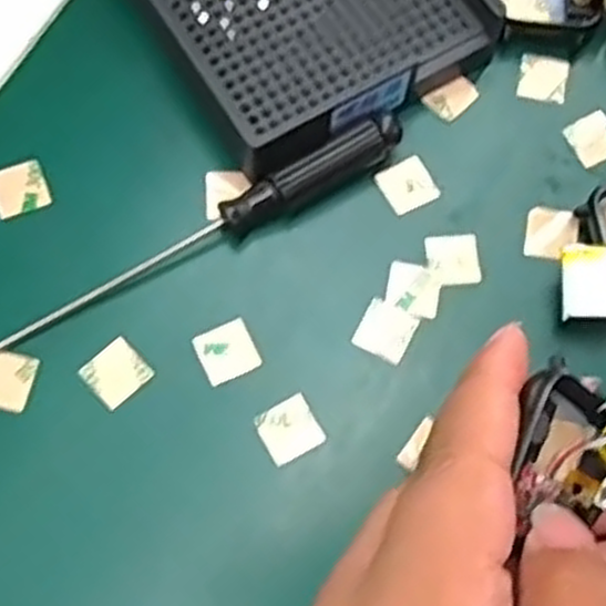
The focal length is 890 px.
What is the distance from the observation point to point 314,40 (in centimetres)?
27.3

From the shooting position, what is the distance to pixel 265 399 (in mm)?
248

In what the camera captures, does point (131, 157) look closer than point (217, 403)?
No

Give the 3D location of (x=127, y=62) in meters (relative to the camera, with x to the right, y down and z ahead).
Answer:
(-0.055, -0.075, 0.283)

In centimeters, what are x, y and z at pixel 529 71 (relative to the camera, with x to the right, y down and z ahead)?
(7.3, -7.4, 28.8)

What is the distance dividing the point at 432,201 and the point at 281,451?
0.089 meters

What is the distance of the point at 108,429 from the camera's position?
0.245 meters

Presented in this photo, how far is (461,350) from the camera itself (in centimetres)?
25.7

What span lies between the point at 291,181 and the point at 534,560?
0.416ft

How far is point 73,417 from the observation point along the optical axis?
246 millimetres

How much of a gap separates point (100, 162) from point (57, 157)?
0.50 inches

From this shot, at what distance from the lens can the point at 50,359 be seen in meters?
0.251

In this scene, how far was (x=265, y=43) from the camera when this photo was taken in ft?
0.893

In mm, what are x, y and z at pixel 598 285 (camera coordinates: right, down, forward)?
(83, -5, 249)

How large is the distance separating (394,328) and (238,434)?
0.055 m

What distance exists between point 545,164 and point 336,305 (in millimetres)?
81

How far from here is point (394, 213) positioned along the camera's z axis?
0.269 m

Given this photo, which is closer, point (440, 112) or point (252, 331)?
point (252, 331)

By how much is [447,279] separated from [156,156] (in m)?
0.097

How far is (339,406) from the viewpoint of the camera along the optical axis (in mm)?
249
